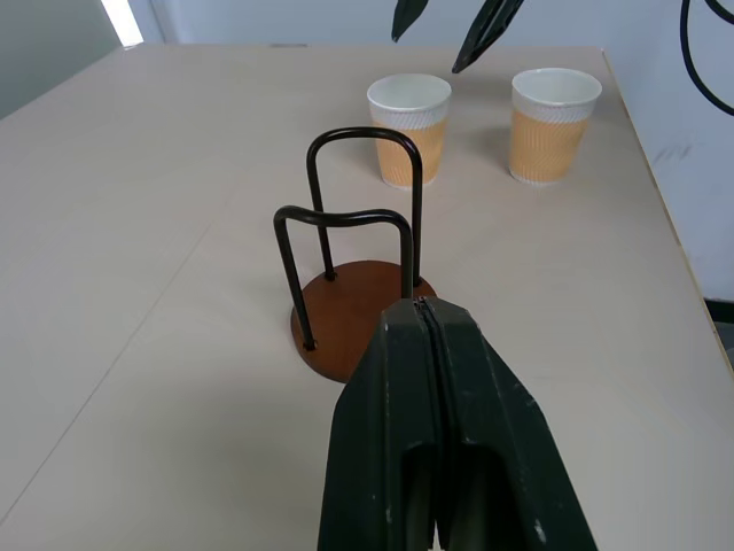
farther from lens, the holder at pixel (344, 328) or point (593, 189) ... point (593, 189)
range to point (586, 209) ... 386 mm
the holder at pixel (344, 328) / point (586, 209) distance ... 237 mm
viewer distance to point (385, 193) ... 418 mm
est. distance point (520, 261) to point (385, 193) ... 138 mm
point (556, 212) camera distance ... 385 mm
